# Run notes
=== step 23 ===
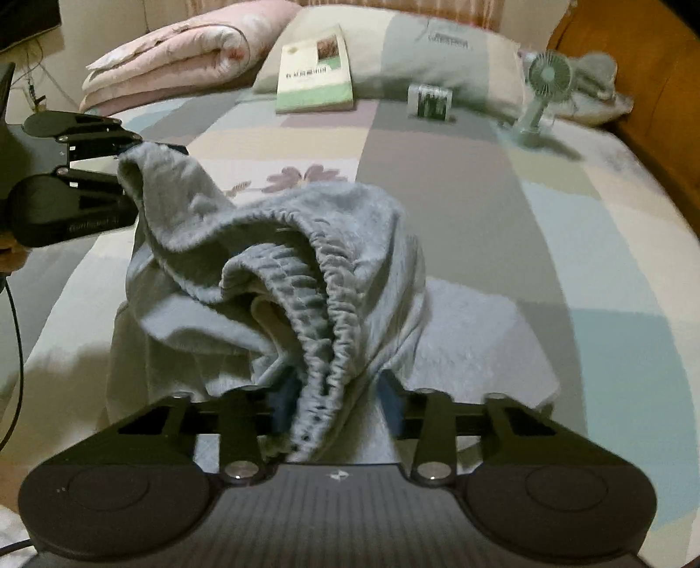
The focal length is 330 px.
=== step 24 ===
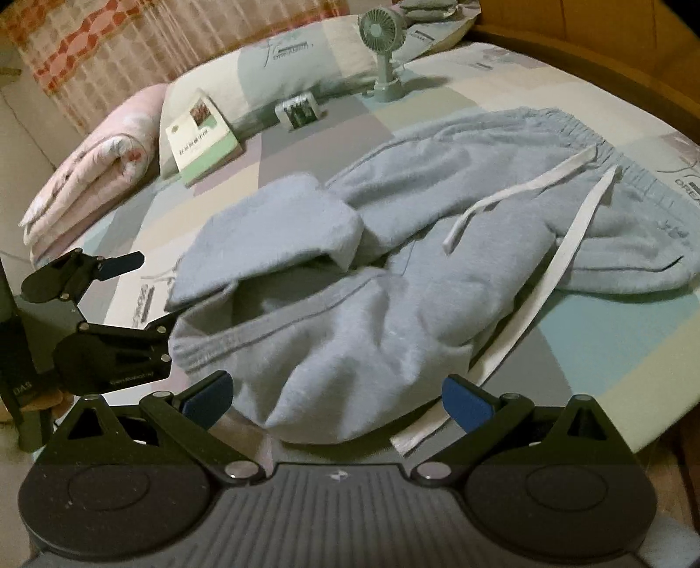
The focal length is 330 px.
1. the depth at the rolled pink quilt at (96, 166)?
748 mm
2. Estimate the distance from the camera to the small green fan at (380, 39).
473 mm
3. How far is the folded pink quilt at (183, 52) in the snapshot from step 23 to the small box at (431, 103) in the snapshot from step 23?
738 mm
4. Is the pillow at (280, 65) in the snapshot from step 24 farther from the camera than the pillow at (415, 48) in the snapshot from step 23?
Yep
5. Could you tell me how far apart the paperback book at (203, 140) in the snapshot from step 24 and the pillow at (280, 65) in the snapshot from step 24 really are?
259 mm
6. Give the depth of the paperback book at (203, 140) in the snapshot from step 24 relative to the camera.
666 mm
